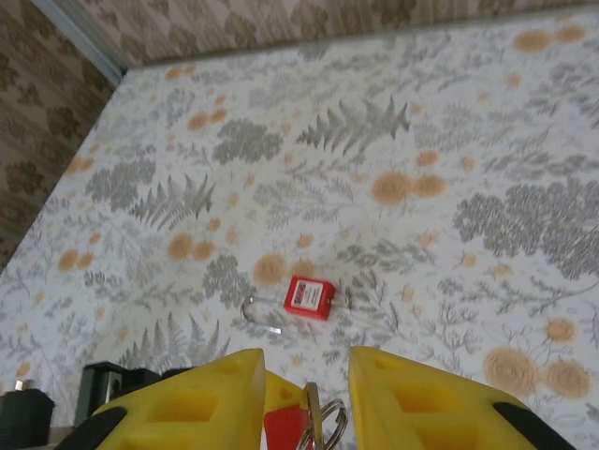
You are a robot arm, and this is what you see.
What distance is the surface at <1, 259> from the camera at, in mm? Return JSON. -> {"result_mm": 685}
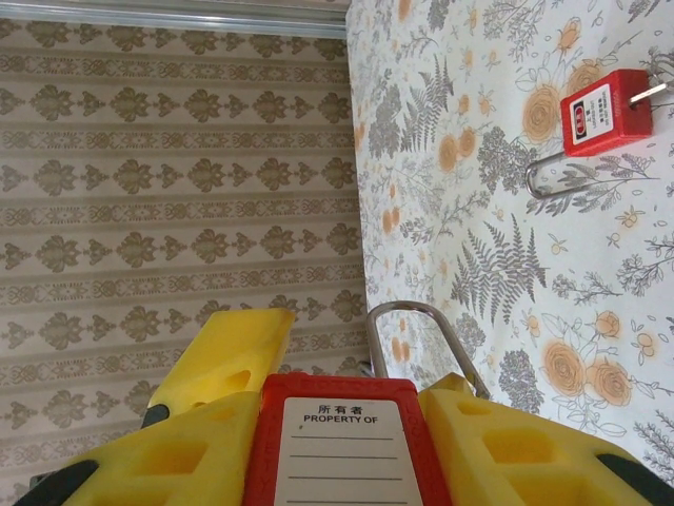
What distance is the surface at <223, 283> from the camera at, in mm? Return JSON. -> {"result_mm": 818}
